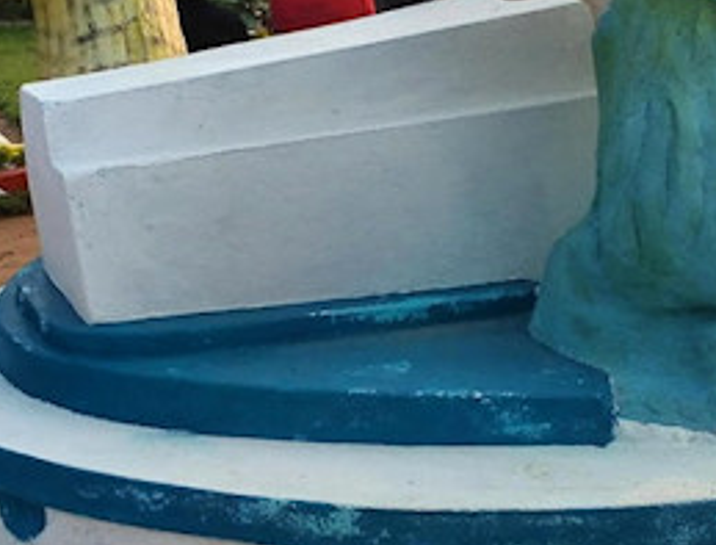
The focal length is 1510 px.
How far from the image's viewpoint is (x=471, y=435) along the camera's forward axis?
2631mm

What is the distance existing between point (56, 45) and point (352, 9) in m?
1.63

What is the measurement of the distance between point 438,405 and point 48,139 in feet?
3.12

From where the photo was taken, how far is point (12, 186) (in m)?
10.3

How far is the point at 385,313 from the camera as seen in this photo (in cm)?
298

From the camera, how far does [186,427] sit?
275 cm

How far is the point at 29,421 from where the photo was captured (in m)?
2.86

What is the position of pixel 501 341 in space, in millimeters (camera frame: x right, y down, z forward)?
(276, 133, 2914)

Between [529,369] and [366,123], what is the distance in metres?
0.61

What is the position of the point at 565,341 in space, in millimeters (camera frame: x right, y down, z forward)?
(385, 129, 2815)

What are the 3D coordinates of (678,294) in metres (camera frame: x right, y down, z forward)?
(0.57, 0.04, 2.71)

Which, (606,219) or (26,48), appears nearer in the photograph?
(606,219)

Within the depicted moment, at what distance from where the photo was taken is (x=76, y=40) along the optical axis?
12.8 ft

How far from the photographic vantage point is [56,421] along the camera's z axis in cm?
285

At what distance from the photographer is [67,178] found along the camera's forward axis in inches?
113

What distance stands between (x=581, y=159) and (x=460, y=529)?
1038 millimetres

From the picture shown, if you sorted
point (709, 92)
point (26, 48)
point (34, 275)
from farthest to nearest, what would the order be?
point (26, 48)
point (34, 275)
point (709, 92)

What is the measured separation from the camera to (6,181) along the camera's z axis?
10.3 metres

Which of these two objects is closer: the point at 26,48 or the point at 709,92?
the point at 709,92

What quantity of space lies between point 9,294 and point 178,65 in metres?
0.75

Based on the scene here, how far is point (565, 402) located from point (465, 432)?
0.59 ft

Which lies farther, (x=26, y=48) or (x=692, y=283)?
(x=26, y=48)

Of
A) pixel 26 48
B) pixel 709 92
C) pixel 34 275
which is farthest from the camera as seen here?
pixel 26 48
